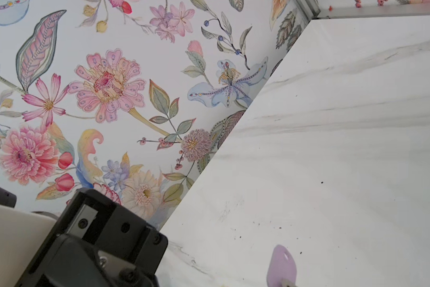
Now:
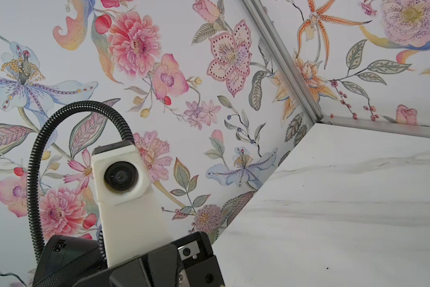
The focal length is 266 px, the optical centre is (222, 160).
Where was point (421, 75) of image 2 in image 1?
out of view
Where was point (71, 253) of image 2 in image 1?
moved
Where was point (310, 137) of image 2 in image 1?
[304, 38]
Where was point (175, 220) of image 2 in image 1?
[161, 150]
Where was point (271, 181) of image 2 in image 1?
[261, 95]
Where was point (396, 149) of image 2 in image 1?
[407, 36]
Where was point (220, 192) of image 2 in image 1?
[207, 115]
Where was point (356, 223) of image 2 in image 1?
[356, 130]
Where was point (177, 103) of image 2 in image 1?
[139, 10]
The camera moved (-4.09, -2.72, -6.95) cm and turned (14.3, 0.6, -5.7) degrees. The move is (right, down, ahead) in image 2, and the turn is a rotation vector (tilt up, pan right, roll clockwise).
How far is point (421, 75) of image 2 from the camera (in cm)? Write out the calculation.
In image 1: out of view, so can't triangulate
Depth ≈ 50.3 cm
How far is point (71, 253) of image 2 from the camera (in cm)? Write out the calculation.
In image 1: it moved, so can't triangulate
Depth ≈ 23.3 cm
